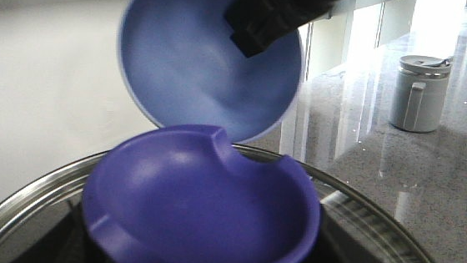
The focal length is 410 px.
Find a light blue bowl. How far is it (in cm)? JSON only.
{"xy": [191, 64], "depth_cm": 35.6}
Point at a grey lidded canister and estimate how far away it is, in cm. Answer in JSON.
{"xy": [419, 92], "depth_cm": 70.5}
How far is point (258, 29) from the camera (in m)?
0.32
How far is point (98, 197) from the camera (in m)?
0.10
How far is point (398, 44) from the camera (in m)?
1.31
